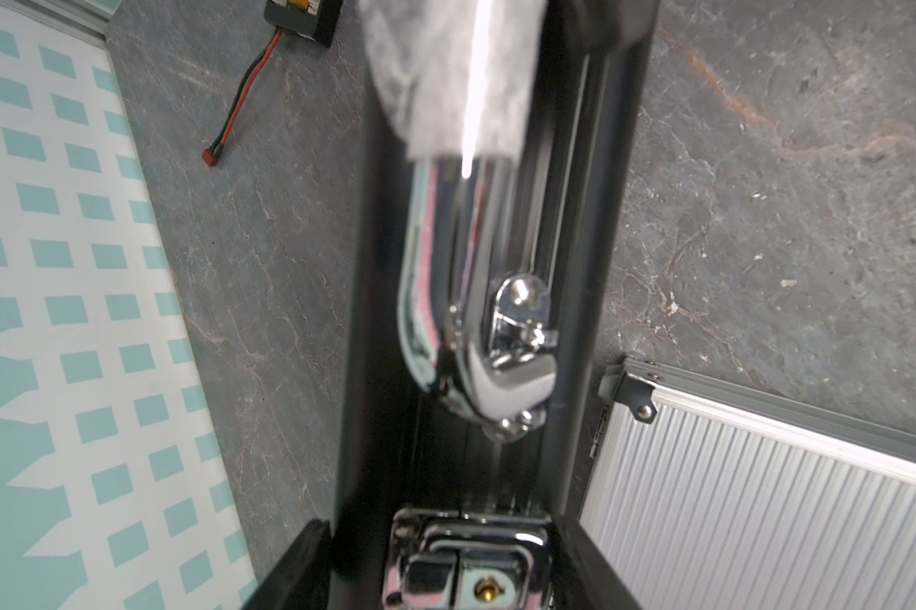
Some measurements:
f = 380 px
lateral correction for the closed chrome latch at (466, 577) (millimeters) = right: 5
